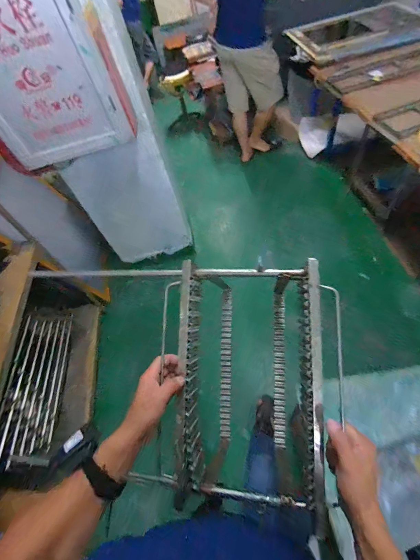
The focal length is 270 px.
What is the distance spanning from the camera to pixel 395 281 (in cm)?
166.3

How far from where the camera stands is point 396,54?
63.07 inches

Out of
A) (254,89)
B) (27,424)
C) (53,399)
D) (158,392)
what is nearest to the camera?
(158,392)

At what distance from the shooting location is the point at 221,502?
0.47 meters

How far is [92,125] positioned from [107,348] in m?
1.25

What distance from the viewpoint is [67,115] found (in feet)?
3.41

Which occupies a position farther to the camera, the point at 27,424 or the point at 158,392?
the point at 27,424

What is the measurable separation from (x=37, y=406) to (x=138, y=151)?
1321mm

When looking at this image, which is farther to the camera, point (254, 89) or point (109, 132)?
point (254, 89)

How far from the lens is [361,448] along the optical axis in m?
0.39

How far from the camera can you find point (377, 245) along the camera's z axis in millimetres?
1809

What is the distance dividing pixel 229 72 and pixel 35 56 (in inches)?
70.47

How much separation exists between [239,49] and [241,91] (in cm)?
27.0

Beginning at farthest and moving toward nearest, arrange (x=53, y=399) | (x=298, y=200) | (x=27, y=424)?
(x=298, y=200) > (x=53, y=399) > (x=27, y=424)

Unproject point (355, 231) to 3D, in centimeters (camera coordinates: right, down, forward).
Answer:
(109.5, -36.6, 203.3)

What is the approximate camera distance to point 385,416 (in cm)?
73.7

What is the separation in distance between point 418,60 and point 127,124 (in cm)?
162.6

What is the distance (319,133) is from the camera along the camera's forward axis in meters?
2.31

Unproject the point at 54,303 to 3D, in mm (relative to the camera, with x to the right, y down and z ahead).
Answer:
(-789, 118, 1370)

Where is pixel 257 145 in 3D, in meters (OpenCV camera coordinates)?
(0.454, -1.275, 2.559)

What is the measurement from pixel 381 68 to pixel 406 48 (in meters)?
0.32

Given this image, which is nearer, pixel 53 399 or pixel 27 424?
pixel 27 424

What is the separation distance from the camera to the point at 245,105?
2.27 meters
